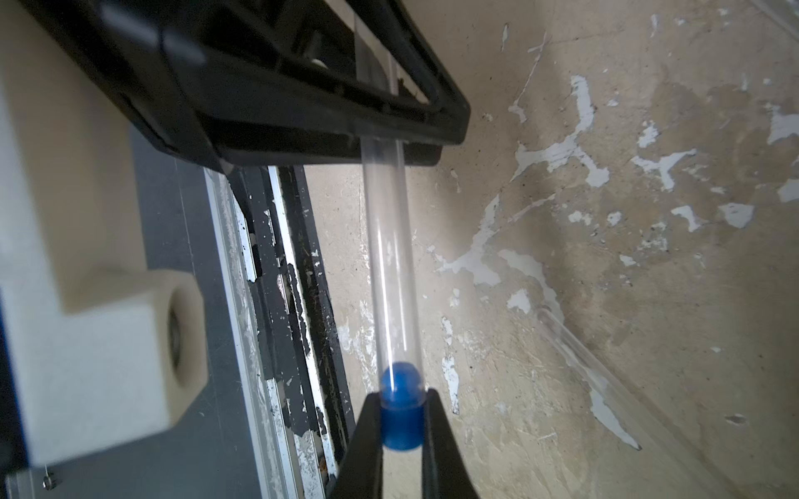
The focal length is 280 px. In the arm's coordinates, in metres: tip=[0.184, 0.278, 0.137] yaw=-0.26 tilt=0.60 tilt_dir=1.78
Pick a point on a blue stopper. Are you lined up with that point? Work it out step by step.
Blue stopper: pixel (402, 428)
Going straight down, the gripper lands at: (399, 408)
Error right in the picture ≈ 0.004 m
Error up in the picture ≈ 0.000 m
Picture right, in the arm's axes = (cos(yaw), sin(yaw)) = (cos(-0.26), sin(-0.26)) = (0.966, -0.257)
Picture up, in the arm's axes = (-sin(yaw), cos(yaw)) = (0.257, 0.966)
Move = error right × picture right + error up × picture up = 0.004 × (0.966, -0.257) + 0.000 × (0.257, 0.966) = (0.004, -0.001) m
New position = tip + move = (0.184, 0.278) + (0.004, -0.001) = (0.188, 0.277) m
Distance to move = √(0.004² + (-0.001)²) = 0.004 m
Lined up (within 0.02 m)? 0.004 < 0.02, so yes
